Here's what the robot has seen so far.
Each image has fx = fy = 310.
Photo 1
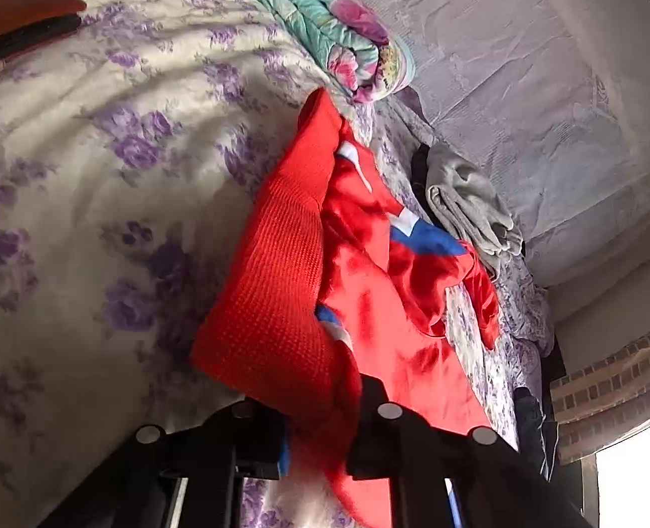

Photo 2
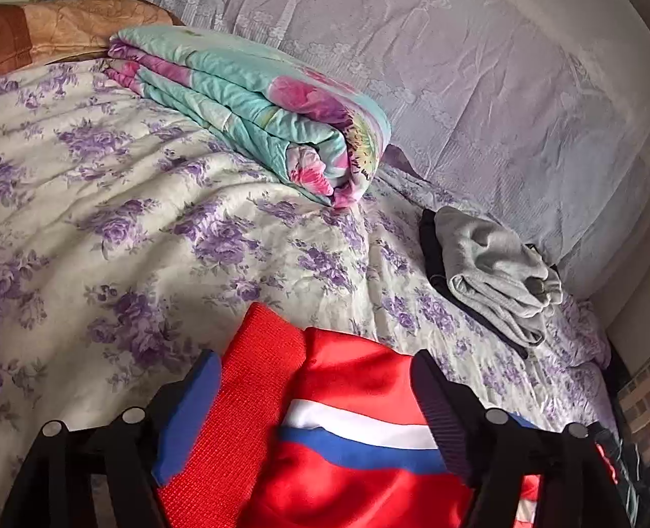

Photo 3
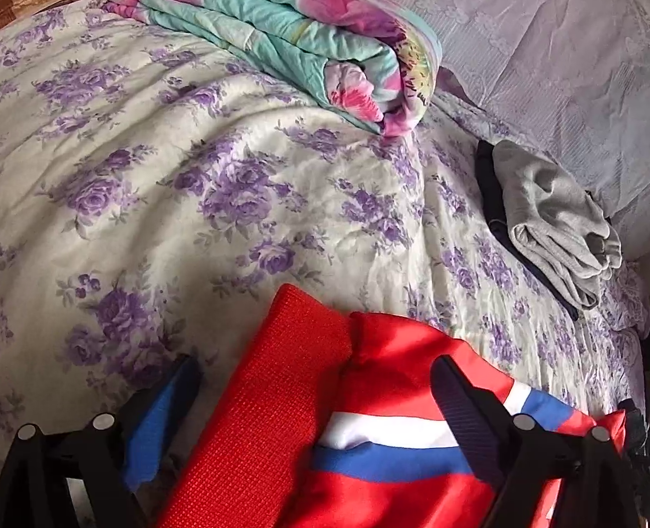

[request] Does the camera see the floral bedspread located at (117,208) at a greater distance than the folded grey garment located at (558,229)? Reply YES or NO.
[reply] NO
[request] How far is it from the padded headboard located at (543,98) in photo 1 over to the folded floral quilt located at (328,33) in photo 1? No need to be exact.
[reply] about 66 cm
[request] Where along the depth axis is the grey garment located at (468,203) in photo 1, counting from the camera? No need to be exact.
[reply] about 48 cm
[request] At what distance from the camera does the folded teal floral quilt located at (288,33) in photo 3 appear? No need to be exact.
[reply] about 23 cm
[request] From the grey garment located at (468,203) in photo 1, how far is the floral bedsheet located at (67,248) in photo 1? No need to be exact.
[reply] about 53 cm
